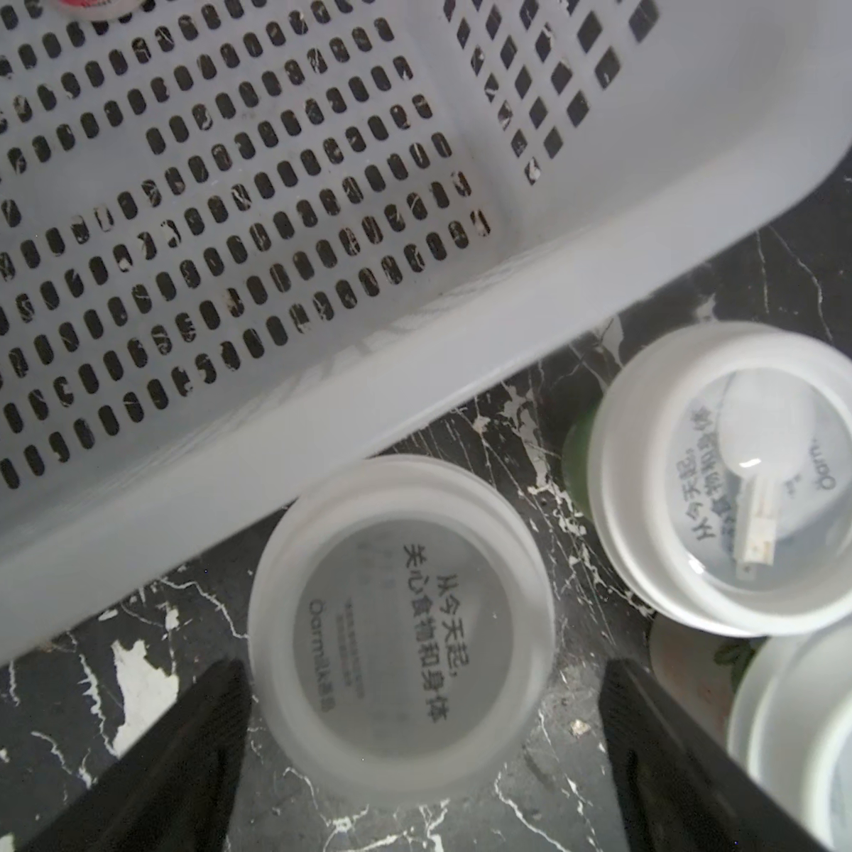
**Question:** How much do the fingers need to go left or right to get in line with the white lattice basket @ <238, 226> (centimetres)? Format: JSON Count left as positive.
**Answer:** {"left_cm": 7.0}

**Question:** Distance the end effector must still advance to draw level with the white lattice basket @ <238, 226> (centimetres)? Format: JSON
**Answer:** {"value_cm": 12.3}

